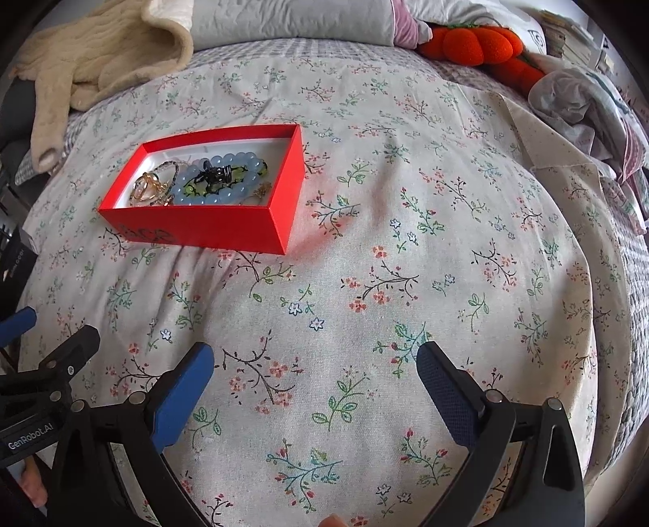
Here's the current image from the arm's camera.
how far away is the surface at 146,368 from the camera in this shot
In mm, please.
152 mm

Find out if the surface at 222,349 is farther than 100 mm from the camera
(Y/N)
Y

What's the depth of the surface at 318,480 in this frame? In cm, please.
11.6 cm

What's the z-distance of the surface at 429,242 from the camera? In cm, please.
19.4 cm

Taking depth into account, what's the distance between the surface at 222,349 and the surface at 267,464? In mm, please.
83 mm

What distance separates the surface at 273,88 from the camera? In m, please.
0.327 m

